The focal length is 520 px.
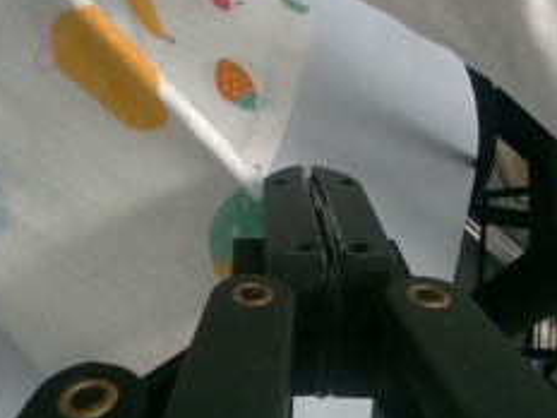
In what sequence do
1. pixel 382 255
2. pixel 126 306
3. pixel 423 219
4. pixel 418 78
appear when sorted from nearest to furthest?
1. pixel 382 255
2. pixel 126 306
3. pixel 423 219
4. pixel 418 78

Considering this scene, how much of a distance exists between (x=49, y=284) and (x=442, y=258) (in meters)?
0.20

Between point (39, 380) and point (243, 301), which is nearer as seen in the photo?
point (243, 301)

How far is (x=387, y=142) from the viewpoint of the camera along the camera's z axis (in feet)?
0.98

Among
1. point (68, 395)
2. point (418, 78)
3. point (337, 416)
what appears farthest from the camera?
point (418, 78)

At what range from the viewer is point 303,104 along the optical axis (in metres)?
0.27

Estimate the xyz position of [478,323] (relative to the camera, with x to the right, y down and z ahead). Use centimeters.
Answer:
(2.5, 1.4, 6.7)

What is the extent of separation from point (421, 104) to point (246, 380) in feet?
1.01

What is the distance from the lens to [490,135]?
36.1 centimetres

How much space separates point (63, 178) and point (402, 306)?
0.11 meters

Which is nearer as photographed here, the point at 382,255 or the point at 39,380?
the point at 382,255

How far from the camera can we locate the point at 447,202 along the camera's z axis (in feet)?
1.01

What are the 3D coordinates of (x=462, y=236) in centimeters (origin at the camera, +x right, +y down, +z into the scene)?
(10.4, 1.5, 30.2)

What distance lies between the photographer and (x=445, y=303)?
2.83 inches

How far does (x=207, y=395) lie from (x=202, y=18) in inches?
9.33

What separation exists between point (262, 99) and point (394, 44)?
0.14m

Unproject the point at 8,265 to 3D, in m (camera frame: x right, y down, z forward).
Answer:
(-0.079, 0.016, 0.150)

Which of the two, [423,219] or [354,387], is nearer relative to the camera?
[354,387]

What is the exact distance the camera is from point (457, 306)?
7.0 centimetres

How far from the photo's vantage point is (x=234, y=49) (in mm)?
262

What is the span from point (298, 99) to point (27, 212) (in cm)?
16.1

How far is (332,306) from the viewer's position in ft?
0.27

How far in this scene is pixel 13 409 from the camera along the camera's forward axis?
146 mm
